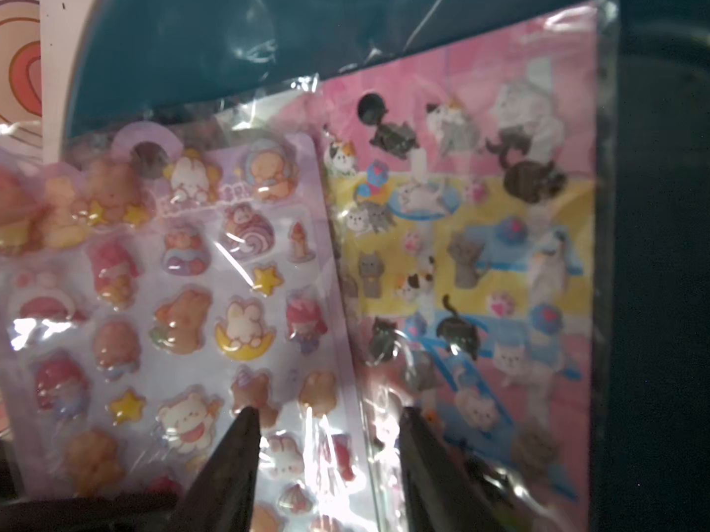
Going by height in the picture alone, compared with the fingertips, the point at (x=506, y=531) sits lower.
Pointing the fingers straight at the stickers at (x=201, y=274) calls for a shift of 0.041 m left and 0.030 m up.
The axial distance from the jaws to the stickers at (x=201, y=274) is 0.028 m.
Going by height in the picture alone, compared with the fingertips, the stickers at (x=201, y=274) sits higher.
